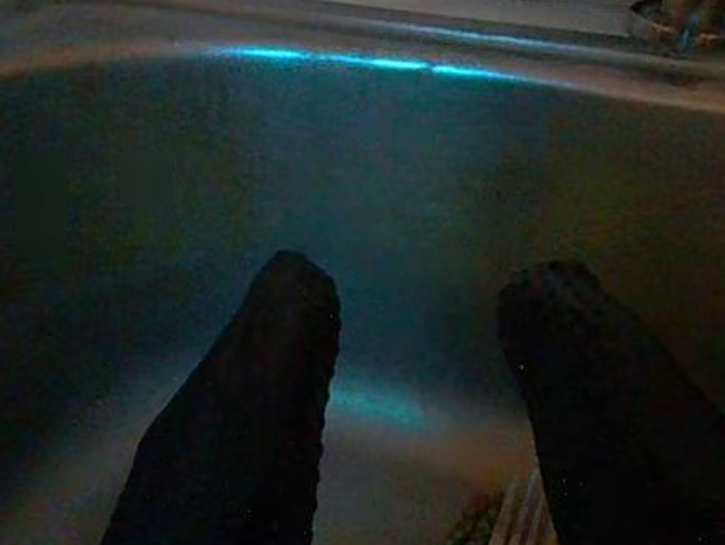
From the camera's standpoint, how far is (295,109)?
24.2cm

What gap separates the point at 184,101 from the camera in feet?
0.785

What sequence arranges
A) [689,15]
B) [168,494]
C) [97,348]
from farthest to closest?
[97,348] → [689,15] → [168,494]

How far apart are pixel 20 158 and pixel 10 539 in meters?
0.132

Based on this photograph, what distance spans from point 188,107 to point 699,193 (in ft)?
0.596

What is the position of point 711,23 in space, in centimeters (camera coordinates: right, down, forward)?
(12.4, -8.8, 22.5)

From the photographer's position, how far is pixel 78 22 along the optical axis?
0.235 meters

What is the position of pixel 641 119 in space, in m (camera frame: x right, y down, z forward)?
(0.092, -0.050, 0.213)

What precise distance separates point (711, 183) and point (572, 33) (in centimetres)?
7.0

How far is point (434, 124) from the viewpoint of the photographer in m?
0.231

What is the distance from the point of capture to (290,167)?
9.94 inches

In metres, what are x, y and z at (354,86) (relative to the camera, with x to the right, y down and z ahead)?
(-0.003, -0.067, 0.234)

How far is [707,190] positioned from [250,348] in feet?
0.629

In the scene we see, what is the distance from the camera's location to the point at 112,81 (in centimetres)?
22.8

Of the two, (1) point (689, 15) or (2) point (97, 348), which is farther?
(2) point (97, 348)

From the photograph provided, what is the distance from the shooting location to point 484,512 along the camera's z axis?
0.868 ft

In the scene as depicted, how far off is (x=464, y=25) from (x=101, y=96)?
13.0 cm

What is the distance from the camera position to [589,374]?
76mm

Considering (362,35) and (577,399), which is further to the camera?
(362,35)

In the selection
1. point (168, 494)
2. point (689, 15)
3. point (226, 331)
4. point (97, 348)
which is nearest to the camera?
point (168, 494)

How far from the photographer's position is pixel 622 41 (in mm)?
224

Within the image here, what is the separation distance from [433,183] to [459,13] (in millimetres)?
65

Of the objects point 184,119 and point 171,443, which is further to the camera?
point 184,119
